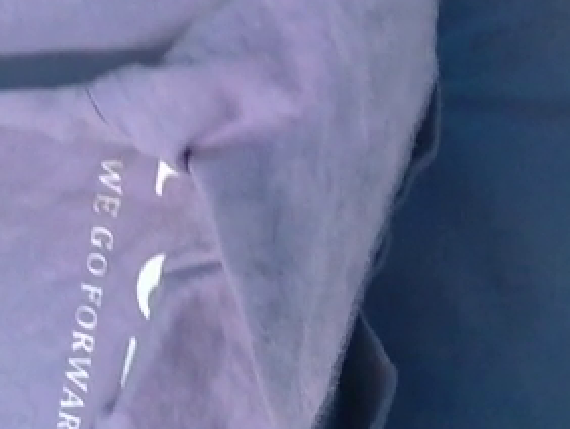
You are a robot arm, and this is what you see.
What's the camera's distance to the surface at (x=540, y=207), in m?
~0.201 metres.
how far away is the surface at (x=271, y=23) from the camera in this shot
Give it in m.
~0.221 metres.
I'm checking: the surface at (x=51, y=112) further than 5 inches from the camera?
Yep.
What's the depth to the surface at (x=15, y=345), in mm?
~288 millimetres.
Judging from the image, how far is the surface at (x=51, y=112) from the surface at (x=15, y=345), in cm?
~8.3 centimetres.
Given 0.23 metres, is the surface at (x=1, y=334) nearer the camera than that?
Nope.
